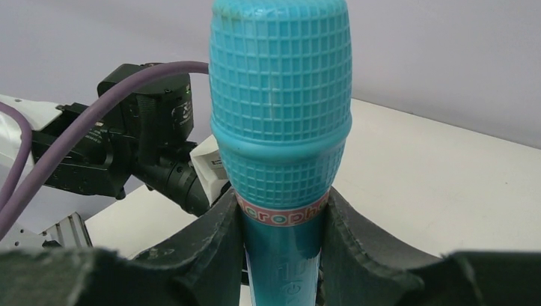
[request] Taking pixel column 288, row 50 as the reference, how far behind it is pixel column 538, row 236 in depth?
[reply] 13.6 inches
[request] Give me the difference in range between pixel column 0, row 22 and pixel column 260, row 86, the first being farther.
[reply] 21.9 inches
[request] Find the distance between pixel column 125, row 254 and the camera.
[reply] 25.2 inches
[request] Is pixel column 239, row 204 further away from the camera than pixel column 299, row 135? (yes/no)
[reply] yes
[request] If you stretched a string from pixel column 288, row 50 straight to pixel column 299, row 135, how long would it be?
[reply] 0.9 inches
